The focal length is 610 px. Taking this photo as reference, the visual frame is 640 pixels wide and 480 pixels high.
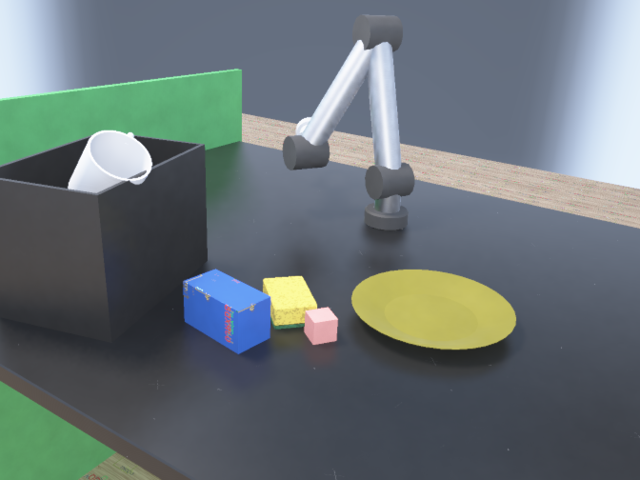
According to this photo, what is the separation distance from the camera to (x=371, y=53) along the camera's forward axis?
1265 millimetres

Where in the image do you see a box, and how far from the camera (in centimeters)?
(227, 310), 84.3 centimeters

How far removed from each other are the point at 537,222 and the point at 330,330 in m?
0.735

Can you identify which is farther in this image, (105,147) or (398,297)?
(398,297)

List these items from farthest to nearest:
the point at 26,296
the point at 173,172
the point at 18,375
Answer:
the point at 173,172
the point at 26,296
the point at 18,375

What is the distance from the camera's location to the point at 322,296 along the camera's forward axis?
102.3 cm

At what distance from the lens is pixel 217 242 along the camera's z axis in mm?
1211

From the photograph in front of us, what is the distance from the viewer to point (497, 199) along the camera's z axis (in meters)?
1.552

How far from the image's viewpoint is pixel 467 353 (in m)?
0.884

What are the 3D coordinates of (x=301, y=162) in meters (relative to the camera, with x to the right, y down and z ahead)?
(-0.040, -0.165, 1.299)

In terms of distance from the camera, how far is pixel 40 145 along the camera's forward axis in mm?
1385

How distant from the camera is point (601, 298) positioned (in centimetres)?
106.8

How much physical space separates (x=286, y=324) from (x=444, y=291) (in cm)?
29.4

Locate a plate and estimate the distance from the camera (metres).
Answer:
[433, 309], 0.994 metres

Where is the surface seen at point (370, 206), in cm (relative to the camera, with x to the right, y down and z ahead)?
(11.3, -7.5, 135.1)

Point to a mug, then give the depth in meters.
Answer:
[112, 159], 0.922 meters

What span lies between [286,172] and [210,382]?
3.149ft

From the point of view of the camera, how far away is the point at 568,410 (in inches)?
30.45

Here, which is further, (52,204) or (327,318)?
(327,318)

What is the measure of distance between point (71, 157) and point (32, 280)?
24.5cm

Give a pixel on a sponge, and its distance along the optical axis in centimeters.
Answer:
(289, 301), 92.5 centimeters
